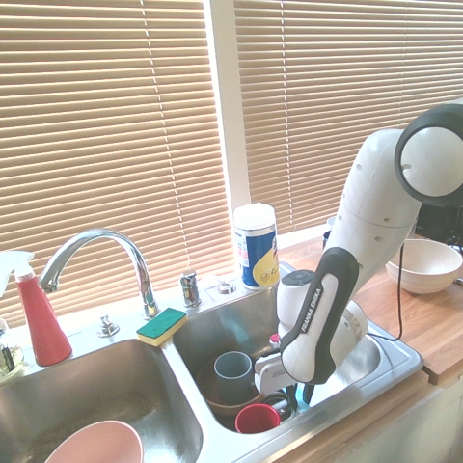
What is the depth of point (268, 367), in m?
0.760
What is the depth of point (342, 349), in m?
0.629
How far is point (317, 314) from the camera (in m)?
0.579
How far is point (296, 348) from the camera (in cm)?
61.2
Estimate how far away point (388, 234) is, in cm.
53.4
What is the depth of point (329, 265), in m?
0.551
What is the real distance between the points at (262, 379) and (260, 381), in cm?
0.6
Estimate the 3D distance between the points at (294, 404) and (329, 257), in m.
0.448
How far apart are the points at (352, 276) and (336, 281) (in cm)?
2.6
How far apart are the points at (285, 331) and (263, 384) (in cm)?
12.5
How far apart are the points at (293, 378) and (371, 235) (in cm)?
41.1
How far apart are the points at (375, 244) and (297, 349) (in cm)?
21.3
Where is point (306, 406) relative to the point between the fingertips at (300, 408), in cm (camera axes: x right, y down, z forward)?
1.2, -0.9, -1.1
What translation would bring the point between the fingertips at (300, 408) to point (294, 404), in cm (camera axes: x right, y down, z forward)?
-1.5, -2.2, -2.9
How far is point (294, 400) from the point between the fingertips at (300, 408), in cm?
4.8
